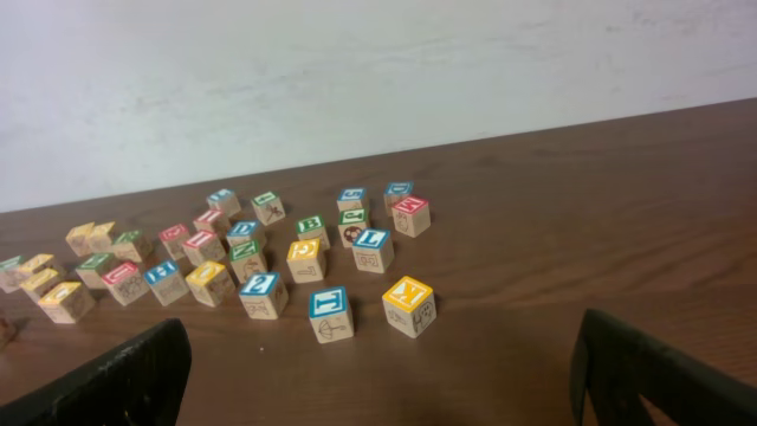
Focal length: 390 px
How far forward is the yellow block at column 408, row 291, measured from the fingertips along where the gripper points, in millimetres? Answer: Projected onto the approach axis, the distance from the fingertips to the yellow block at column 408, row 291 comes to 176 mm.
How far left or right of the fingertips is the yellow block at column 408, row 291, in millimetres? Answer: I need to move sideways to line up with the yellow block at column 408, row 291, and the move is 25 mm to the right.
